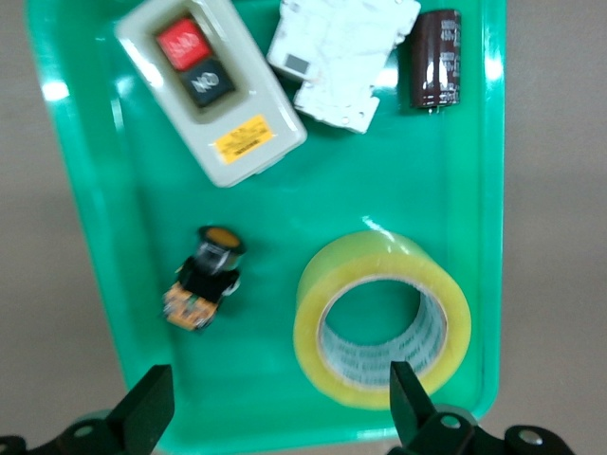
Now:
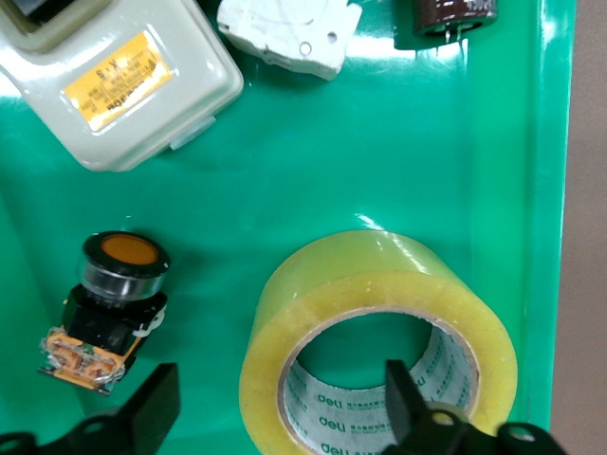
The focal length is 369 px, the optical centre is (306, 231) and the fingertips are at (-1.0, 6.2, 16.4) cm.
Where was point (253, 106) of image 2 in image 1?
[306, 148]
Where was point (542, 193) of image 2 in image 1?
[489, 209]
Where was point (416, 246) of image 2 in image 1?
[408, 241]
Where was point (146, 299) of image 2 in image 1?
[231, 270]
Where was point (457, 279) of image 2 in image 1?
[433, 260]
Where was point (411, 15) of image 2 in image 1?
[408, 96]
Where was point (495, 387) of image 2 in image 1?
[457, 332]
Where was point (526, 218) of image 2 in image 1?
[479, 225]
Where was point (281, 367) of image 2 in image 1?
[321, 313]
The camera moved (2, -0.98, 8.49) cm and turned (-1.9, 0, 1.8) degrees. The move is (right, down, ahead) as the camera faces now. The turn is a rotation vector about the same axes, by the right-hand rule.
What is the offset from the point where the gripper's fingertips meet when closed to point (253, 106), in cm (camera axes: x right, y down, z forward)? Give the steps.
Match in image 1: (306, 148)
Lens distortion: small
With the camera's turn undone = (306, 148) rotated by (1.9, 0, -1.8) degrees = (303, 135)
Shift in x = 303 - 253 = 50 px
Pixels from centre = 303 - 306 = -3 px
Depth = (focal length * move right - pixels from centre * move ahead) / shift = (369 * 2 - (-3) * 8.49) / 50 = (738 - (-25.47)) / 50 = 763.47 / 50 = 15.3 cm
Right of the camera = (x - centre x) * depth / focal length = (253 - 306) * 15.3 / 369 = -2.2 cm
Down from the camera = (y - centre y) * depth / focal length = (106 - 231) * 15.3 / 369 = -5.2 cm
From the fingertips = (right, down, depth) - fingertips = (-2.2, -5.2, 15.3) - (-1.0, 6.2, 16.4) = (-1.2, -11.4, -1.1) cm
If I closed now, would that point be between the fingertips? no
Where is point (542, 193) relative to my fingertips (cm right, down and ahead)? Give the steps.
Match in image 1: (489, 209)
Lens distortion: small
With the camera's turn undone = (489, 209) rotated by (1.9, 0, -1.8) degrees = (489, 191)
Shift in x = 489 - 542 = -53 px
Pixels from centre = 489 - 306 = 183 px
Depth = (focal length * move right - pixels from centre * move ahead) / shift = (369 * 2 - 183 * 8.49) / (-53) = (738 - 1553.67) / (-53) = -815.67 / (-53) = 15.4 cm
Right of the camera = (x - centre x) * depth / focal length = (542 - 306) * 15.4 / 369 = 9.8 cm
Down from the camera = (y - centre y) * depth / focal length = (193 - 231) * 15.4 / 369 = -1.6 cm
From the fingertips = (right, down, depth) - fingertips = (9.8, -1.6, 15.4) - (-1.0, 6.2, 16.4) = (10.8, -7.8, -1.0) cm
If I closed now, would that point be between the fingertips? no
